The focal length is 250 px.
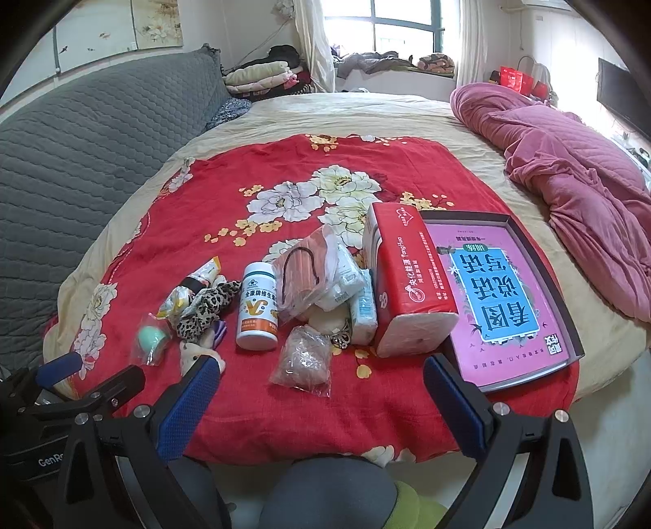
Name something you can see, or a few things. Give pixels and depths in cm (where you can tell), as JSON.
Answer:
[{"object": "grey quilted headboard", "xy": [81, 163]}, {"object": "pink book", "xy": [504, 300], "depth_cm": 29.7}, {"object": "clear bag", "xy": [304, 359]}, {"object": "tissue pack", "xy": [407, 280], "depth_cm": 23.5}, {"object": "pink quilt", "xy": [569, 171]}]

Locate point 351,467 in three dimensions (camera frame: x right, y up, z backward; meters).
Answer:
(0.029, -0.182, -0.199)

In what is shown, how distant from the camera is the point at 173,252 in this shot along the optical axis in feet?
1.368

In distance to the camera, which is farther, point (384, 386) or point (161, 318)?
point (161, 318)

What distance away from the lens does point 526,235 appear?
36.8 cm

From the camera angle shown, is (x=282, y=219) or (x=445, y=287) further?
(x=282, y=219)

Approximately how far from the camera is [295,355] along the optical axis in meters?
0.235

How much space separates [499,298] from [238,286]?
36.8cm

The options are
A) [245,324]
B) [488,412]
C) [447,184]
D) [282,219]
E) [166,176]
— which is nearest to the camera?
[488,412]

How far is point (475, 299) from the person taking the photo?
0.305 metres

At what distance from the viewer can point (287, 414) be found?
8.86 inches

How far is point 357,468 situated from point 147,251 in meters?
0.531

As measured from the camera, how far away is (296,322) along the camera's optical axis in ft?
1.026

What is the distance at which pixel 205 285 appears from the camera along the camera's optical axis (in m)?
0.320

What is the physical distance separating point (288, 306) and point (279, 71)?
1.953 m

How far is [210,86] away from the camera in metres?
1.112

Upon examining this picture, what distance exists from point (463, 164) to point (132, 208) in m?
1.021

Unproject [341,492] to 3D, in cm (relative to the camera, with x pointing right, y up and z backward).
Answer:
(1.8, -19.5, -17.4)
